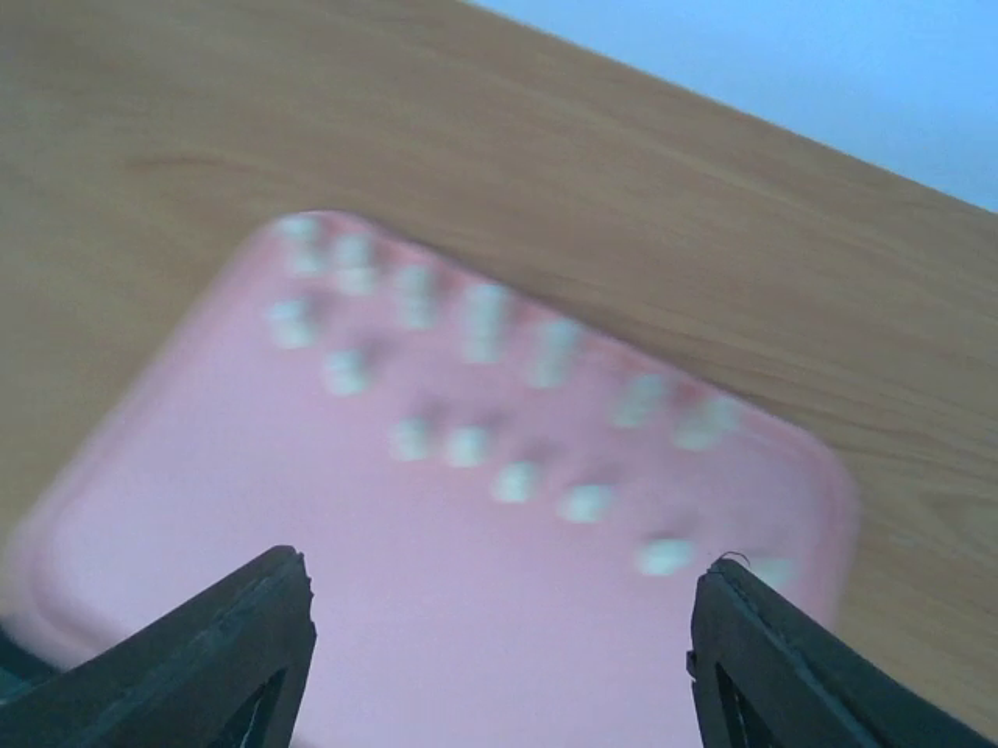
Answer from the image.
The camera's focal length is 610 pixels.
By how much, and which way, is the pink tray at <484, 622> off to the side of the gripper in m? Answer: 0.010 m left
Q: Based on the wrist camera image, which vertical direction must the end effector shift to point directly at the pink tray at <484, 622>? Answer: Down
Ignoring left-right and up-down, how far ahead of the fingers along the gripper's pointing direction is the pink tray at <484, 622> in m? Answer: About 0.110 m
